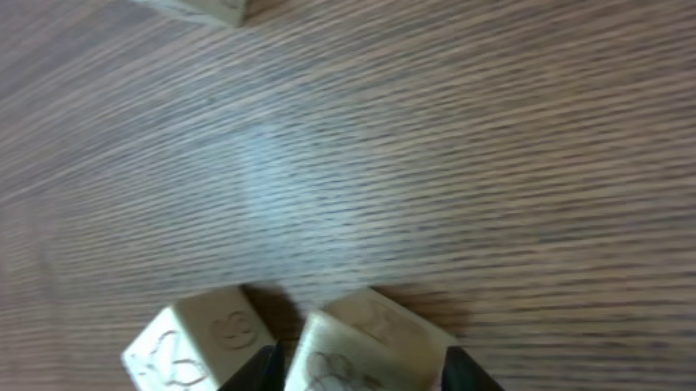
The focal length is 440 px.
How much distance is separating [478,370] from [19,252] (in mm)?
222

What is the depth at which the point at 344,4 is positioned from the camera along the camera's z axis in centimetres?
12.9

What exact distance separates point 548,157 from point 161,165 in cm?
13.3

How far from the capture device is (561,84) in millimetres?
104

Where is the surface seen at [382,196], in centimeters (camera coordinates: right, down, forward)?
(1.0, 0.0, 12.5)

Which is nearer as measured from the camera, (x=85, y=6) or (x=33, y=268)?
(x=85, y=6)

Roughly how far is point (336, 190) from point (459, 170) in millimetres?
37

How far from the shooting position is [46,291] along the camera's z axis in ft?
0.657

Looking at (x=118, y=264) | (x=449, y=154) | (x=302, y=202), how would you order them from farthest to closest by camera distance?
(x=118, y=264), (x=302, y=202), (x=449, y=154)

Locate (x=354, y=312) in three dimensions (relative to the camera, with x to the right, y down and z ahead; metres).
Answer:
(0.002, 0.029, 0.107)

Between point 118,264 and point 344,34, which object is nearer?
point 344,34

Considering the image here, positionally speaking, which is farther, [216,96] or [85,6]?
[85,6]

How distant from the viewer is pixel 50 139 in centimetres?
19.6

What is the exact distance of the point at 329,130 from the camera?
0.132 meters

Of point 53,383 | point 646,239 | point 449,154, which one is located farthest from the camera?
point 53,383

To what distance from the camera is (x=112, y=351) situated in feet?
0.593

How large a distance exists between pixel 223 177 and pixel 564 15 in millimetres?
112

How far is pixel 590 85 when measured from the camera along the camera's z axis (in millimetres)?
101

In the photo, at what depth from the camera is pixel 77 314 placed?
0.625 feet

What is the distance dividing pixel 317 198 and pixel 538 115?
0.217 ft

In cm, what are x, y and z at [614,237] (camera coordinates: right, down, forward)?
(6.2, 1.0, 9.9)

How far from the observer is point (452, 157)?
0.116 m
